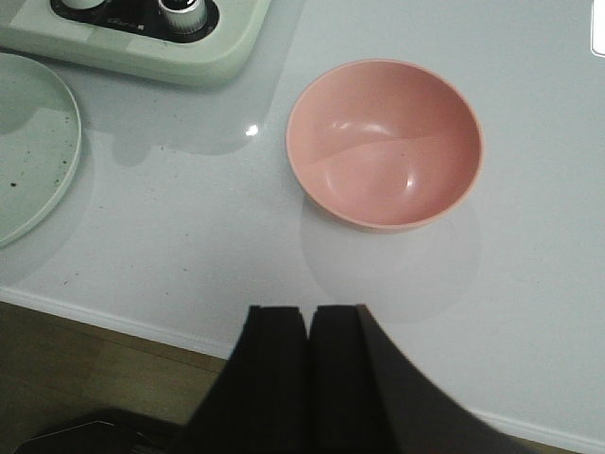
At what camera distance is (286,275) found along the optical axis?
341 mm

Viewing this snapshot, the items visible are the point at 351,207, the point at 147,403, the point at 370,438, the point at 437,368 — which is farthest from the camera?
the point at 147,403

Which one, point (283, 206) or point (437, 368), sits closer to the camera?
point (437, 368)

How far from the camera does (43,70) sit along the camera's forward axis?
0.387 m

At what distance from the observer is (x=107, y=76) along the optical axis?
409mm

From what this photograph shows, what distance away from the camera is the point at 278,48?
424 mm

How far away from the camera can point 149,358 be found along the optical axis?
3.472 ft

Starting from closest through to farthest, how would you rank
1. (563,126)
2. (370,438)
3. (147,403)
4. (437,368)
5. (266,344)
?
(370,438) < (266,344) < (437,368) < (563,126) < (147,403)

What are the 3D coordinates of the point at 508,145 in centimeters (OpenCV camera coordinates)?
(17.1, -5.8, 38.4)

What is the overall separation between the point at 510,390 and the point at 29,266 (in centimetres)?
34.8

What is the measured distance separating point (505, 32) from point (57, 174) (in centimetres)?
40.7

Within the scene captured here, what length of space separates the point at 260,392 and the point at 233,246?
275 millimetres

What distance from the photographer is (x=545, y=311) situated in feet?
1.087

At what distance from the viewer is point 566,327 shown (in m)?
0.327

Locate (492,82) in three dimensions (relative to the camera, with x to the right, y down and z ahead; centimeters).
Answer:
(16.8, -11.6, 40.9)

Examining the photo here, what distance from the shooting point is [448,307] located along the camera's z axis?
13.08 inches

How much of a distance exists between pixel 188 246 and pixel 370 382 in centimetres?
28.3

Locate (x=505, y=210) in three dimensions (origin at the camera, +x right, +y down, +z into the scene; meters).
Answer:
(0.159, -0.004, 0.361)

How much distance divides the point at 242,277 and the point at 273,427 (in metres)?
0.273

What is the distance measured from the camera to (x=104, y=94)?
40.2 centimetres

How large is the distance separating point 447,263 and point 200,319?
0.602 feet

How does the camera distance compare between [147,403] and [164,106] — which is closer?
[164,106]

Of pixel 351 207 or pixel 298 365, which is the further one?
pixel 351 207
